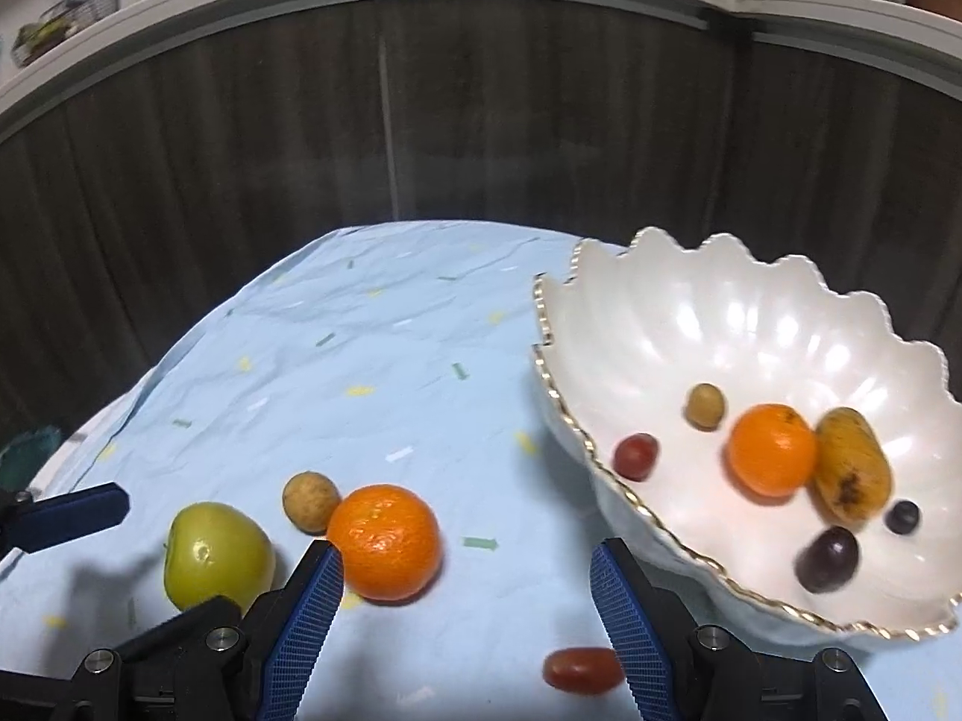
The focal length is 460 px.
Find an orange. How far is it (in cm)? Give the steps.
Location: (382, 529)
Edges: (364, 487), (410, 596)
Span in pixels = sqrt((410 - 364)^2 + (596 - 487)^2) = 118 px
True span: about 4.5 cm
Distance from the camera = focal length * true span / span in pixels = 460 * 4.5 / 118 = 17.5 cm
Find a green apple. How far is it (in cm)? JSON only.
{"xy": [217, 552], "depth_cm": 14.1}
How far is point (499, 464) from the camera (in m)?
0.223
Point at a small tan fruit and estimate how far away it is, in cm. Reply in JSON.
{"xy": [308, 498], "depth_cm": 18.6}
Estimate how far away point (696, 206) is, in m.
0.542
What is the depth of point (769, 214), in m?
0.434
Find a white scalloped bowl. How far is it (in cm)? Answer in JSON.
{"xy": [655, 320], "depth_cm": 27.3}
